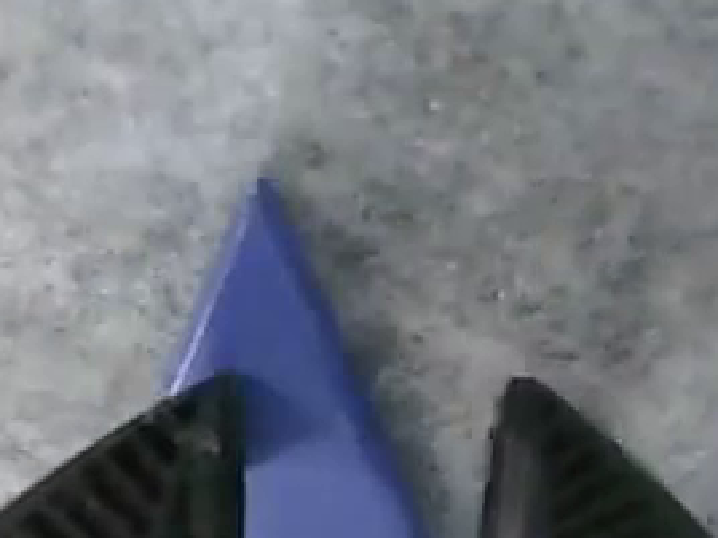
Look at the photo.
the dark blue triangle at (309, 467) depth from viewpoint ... 13.1 centimeters.
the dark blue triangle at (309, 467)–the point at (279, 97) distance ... 4.1 centimeters.
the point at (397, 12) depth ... 11.1 centimeters.
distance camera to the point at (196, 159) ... 11.7 centimeters.
